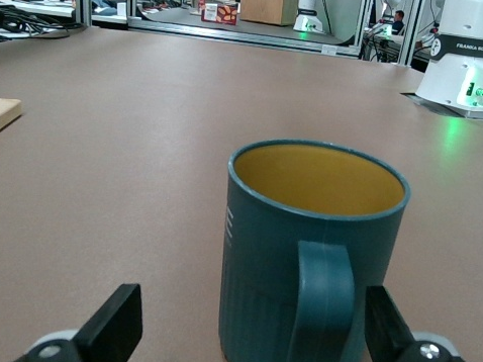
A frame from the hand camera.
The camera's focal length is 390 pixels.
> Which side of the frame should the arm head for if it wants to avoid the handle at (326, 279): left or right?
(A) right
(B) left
B
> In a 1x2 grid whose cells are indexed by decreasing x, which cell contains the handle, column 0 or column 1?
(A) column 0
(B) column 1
A
